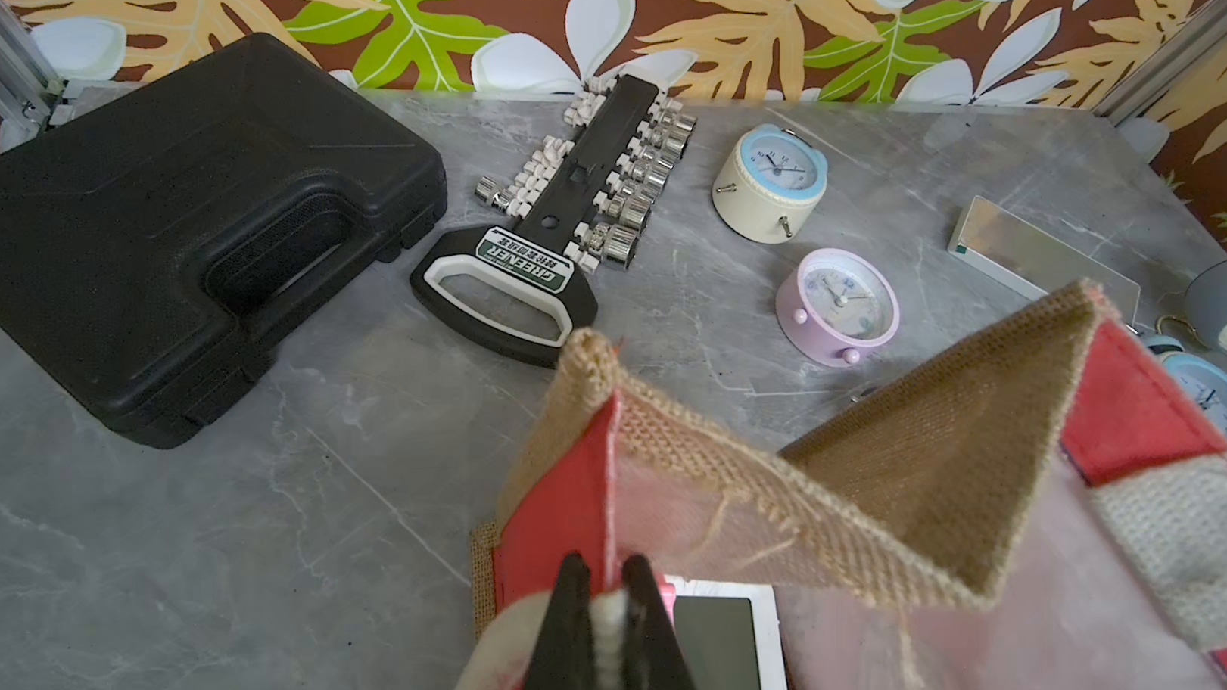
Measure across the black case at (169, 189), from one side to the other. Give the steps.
Real span ≈ 18.3 cm
Edges: (99, 109), (292, 329)
Span in pixels = √((292 − 99)² + (329 − 109)²) = 293 px
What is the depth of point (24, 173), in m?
0.291
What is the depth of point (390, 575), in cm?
28.0
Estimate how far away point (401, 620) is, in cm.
27.0
